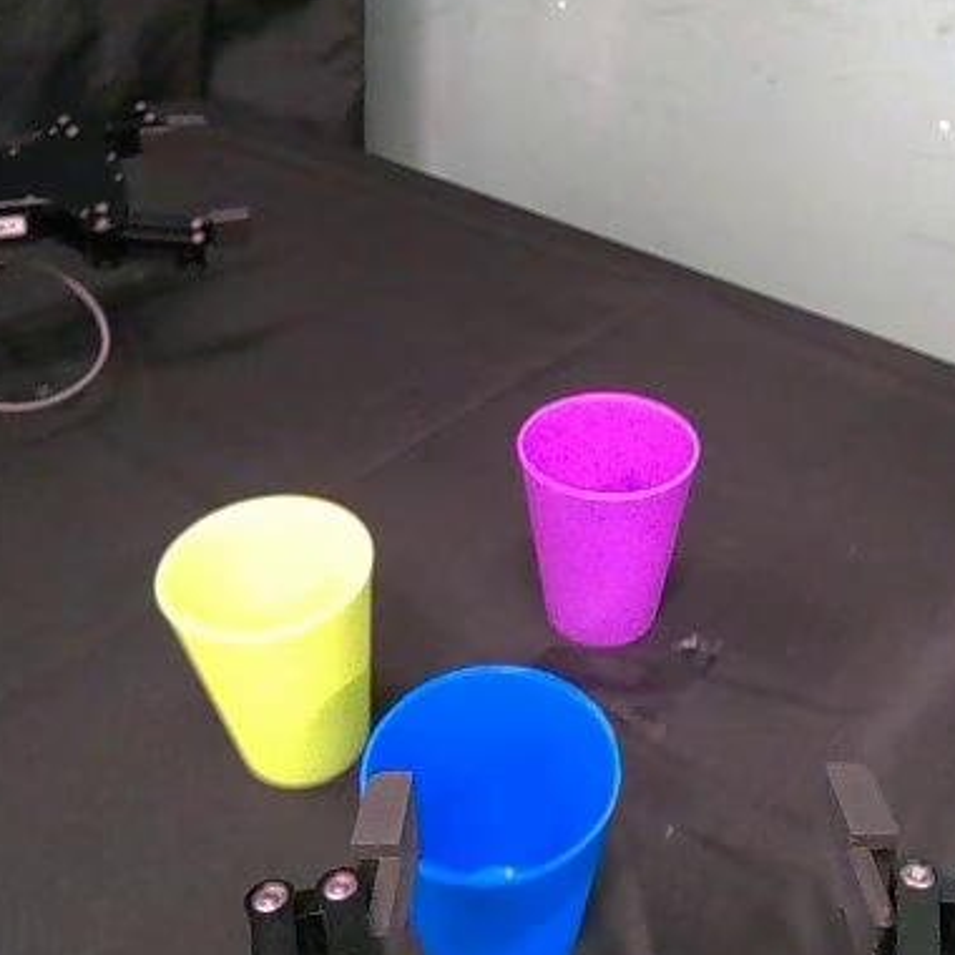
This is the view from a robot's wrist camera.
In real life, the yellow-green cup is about 9.2 cm long.
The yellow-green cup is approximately 5.5 cm in width.
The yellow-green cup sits 32.8 cm from the camera.
